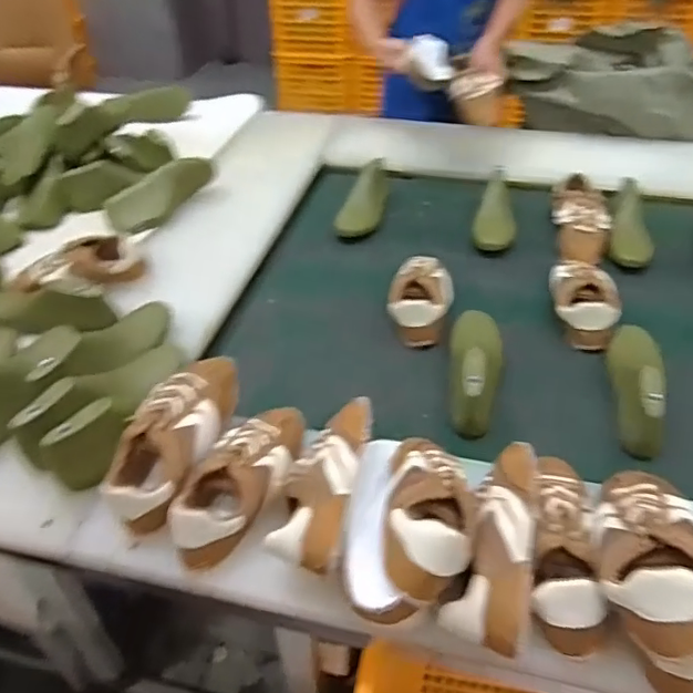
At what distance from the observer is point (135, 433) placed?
0.739 m

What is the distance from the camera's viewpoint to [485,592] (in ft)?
1.925

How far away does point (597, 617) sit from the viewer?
59.5cm

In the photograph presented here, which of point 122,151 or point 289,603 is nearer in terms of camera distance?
point 289,603

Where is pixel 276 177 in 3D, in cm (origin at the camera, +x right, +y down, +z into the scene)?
(-15.7, -37.7, 138.9)

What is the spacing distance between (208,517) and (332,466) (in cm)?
14.6

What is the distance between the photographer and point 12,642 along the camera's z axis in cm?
124.2

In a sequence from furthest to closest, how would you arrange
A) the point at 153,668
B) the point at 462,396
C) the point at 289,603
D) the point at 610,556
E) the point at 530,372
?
the point at 153,668, the point at 530,372, the point at 462,396, the point at 289,603, the point at 610,556

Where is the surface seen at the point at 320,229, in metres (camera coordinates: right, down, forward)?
(-0.055, -0.248, 1.318)

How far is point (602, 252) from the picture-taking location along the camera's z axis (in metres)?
1.209

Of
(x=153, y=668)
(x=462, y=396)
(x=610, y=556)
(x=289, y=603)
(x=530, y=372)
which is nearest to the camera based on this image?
(x=610, y=556)

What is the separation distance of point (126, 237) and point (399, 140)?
0.753 meters

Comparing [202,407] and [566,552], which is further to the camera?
[202,407]

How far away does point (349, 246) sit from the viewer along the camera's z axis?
129.4 cm

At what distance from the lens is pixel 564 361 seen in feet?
3.319

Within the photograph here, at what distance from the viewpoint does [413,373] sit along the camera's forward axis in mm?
1013

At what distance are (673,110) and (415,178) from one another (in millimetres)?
655

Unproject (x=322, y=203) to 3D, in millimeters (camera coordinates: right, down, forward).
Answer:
(-52, -316, 1368)

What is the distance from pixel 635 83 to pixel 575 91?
5.42 inches

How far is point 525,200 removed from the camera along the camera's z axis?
132.8 centimetres

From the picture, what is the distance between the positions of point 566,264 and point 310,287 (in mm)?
472

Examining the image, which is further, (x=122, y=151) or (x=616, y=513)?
(x=122, y=151)

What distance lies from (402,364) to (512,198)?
21.26 inches
